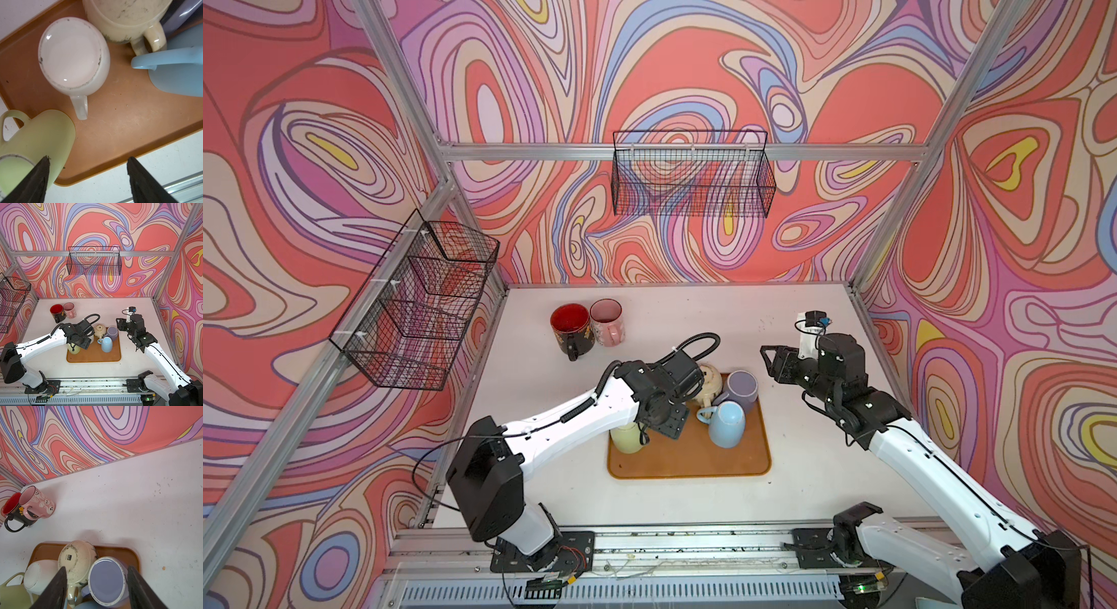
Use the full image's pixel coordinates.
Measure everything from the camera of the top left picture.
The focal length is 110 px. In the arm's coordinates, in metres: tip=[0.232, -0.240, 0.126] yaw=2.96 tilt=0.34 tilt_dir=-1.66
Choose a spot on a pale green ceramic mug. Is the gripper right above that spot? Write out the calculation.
Pale green ceramic mug: at (37, 139)
Where the gripper would land: (89, 120)
Offset right in the picture ≈ -0.058 m
Offset up in the picture ≈ 0.005 m, after correcting for the viewing angle (in raw pixels, the point is below the landing spot)
Picture right, in the arm's axes = (cos(yaw), sin(yaw)) = (cos(2.96), sin(2.96)) = (-0.984, 0.181)
Picture up, in the arm's axes = (-sin(yaw), cos(yaw)) = (-0.181, -0.984)
Move = offset right × picture right + offset up × picture up = -0.058 × (-0.984, 0.181) + 0.005 × (-0.181, -0.984) = (0.056, -0.015) m
Goal = tip + move = (0.232, -0.240) + (0.056, -0.015) = (0.288, -0.255) m
Distance to move = √(0.056² + (-0.015)²) = 0.058 m
Lined up (within 0.02 m)? 0.058 ≥ 0.02, so no
